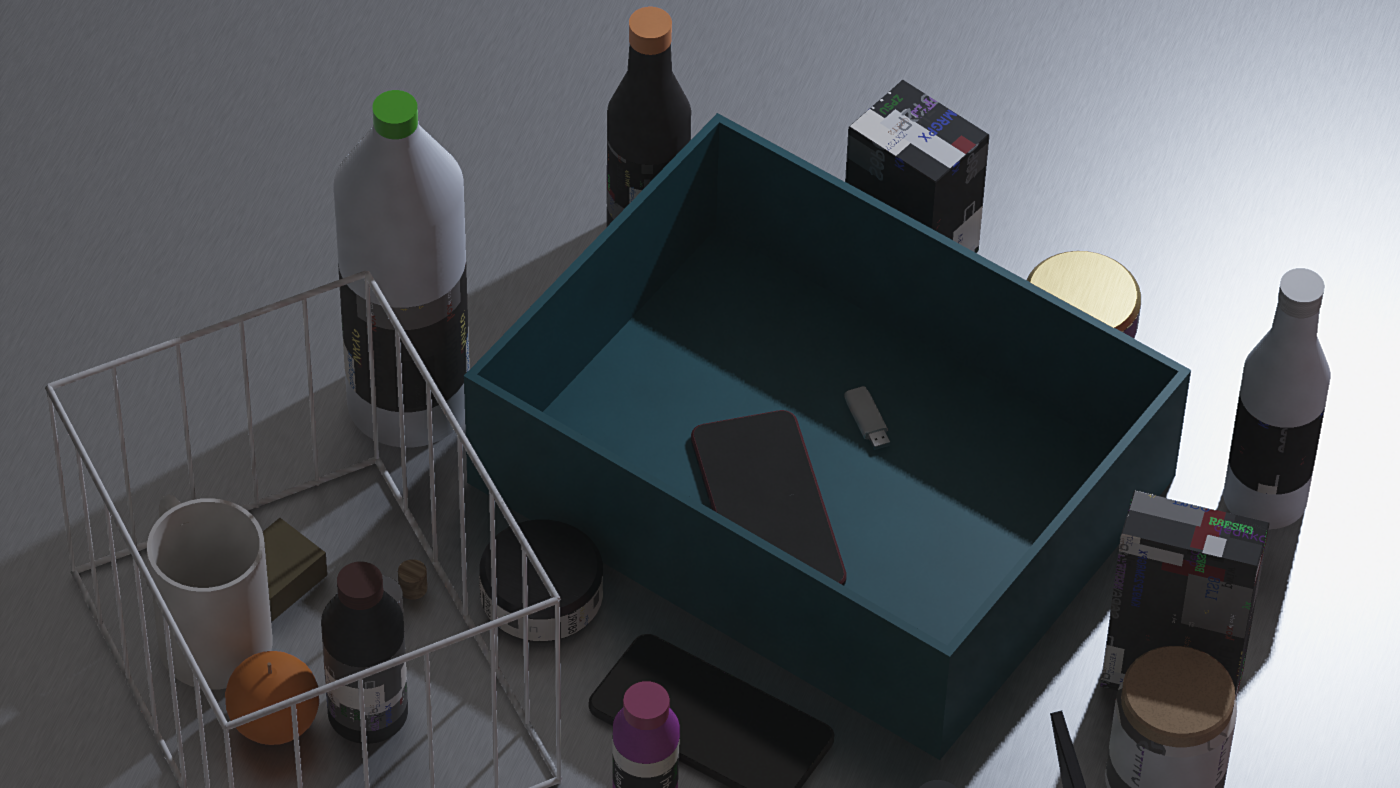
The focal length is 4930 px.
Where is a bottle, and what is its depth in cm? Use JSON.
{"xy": [1280, 409], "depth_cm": 334.8}
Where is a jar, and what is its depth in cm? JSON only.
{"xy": [1172, 722], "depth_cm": 321.4}
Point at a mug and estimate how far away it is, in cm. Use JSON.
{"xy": [210, 586], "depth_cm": 338.4}
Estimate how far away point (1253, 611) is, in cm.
330.9
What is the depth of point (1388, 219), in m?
3.633
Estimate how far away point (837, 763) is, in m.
3.322
